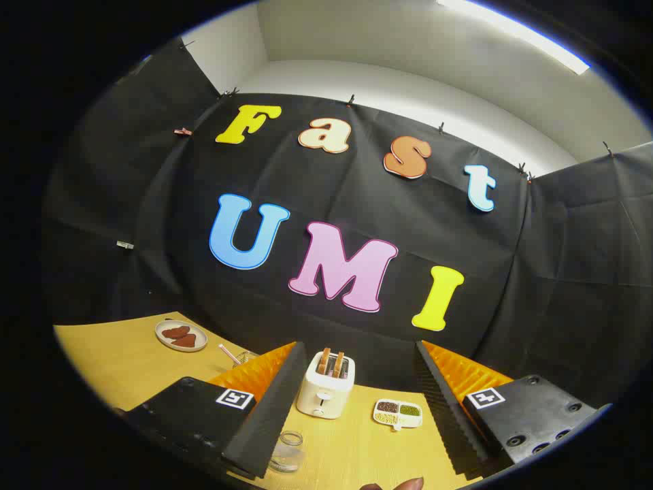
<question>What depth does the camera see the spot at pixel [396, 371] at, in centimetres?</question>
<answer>Around 70.5 centimetres.</answer>
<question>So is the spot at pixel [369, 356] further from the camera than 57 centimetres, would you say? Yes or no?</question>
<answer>Yes.</answer>
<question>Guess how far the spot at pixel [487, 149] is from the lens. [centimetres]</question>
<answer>Around 84.9 centimetres.</answer>
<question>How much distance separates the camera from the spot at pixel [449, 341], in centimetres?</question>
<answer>Around 70.6 centimetres.</answer>
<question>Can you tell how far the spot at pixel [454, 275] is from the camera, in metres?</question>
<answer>Around 0.744 metres.</answer>
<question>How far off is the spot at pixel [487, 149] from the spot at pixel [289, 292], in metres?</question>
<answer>Around 1.247 metres.</answer>
